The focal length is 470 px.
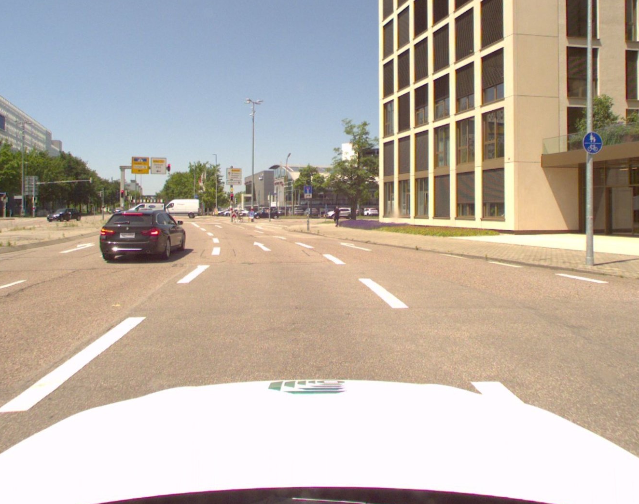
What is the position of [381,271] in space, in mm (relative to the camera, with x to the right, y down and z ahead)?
(1396, 407, 10909)

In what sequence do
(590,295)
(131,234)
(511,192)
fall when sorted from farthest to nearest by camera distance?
(511,192)
(131,234)
(590,295)

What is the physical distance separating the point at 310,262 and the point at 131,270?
4612 millimetres

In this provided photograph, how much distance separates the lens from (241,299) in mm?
7399

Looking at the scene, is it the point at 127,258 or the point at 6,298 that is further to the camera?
the point at 127,258

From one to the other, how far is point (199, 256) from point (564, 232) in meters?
21.4

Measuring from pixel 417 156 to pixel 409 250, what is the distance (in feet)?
68.4

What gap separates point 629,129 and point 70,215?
164 feet

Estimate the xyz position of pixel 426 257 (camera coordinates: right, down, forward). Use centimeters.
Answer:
(329, 13, 1474)

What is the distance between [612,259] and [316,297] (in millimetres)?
10463

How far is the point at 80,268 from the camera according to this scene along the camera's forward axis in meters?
10.9

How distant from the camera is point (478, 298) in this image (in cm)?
759

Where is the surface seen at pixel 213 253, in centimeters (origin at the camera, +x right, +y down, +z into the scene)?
(-349, 2, 1514)

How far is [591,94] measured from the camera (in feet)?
89.8

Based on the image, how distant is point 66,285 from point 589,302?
9.11 meters

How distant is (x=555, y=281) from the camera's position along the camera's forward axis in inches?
391

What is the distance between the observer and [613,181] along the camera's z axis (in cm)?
2868

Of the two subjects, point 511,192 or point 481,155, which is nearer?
point 511,192

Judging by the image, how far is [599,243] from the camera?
1989cm

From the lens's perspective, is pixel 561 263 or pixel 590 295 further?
pixel 561 263

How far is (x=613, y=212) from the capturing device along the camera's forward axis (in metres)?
30.5

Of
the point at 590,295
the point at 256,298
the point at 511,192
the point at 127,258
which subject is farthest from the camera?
the point at 511,192

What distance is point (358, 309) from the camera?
6835mm
